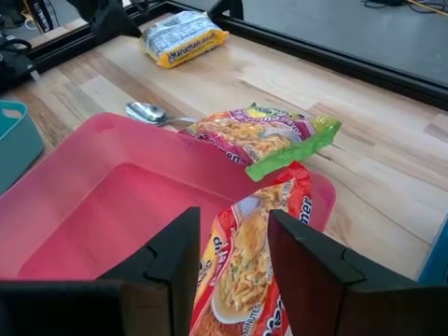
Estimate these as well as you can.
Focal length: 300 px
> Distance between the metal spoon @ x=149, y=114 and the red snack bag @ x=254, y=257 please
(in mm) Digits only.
272
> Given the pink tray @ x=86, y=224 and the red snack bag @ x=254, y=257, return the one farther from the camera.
pink tray
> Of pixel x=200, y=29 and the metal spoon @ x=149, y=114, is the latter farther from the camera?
no
